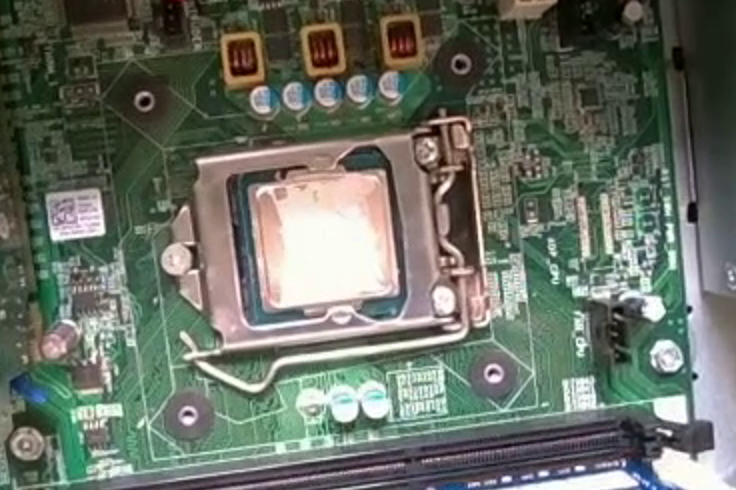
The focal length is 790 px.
**Would nudging the camera rightward bring the motherboard near (235, 119) closer to the middle of the view?**
no

**Would a person facing the camera need to reach to their left to get the motherboard near (235, 119)?**
no

